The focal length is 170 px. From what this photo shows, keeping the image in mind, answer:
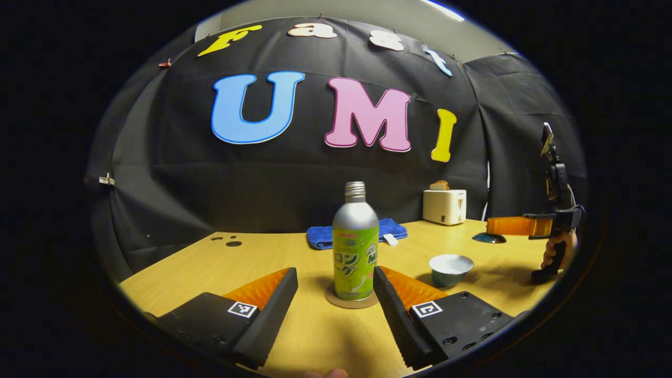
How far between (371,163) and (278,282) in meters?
0.550

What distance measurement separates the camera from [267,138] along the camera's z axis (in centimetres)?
45.0

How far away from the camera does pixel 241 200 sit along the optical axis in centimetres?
49.1

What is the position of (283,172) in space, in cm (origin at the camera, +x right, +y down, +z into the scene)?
(-16.5, -6.8, 51.2)

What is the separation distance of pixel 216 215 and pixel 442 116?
1026mm

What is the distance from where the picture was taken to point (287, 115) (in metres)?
0.453

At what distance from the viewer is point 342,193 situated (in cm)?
56.3

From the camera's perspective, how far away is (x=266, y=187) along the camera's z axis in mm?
505

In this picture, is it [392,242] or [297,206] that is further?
[297,206]

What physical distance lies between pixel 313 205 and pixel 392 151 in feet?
1.222

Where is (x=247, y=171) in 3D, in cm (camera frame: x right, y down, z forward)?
(-28.1, -7.0, 48.0)

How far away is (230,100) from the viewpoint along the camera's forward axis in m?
0.407

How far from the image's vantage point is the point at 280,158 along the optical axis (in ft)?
1.632

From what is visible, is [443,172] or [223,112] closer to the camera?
[223,112]

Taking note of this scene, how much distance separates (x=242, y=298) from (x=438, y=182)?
2.422 feet

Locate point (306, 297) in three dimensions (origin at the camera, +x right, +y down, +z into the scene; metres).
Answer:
(-0.044, 0.181, 0.203)

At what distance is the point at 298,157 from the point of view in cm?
51.1

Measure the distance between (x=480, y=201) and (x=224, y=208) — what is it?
1.060 metres

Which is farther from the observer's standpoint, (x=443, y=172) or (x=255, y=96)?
(x=443, y=172)

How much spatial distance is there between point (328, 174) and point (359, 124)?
224 mm

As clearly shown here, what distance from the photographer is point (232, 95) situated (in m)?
0.407
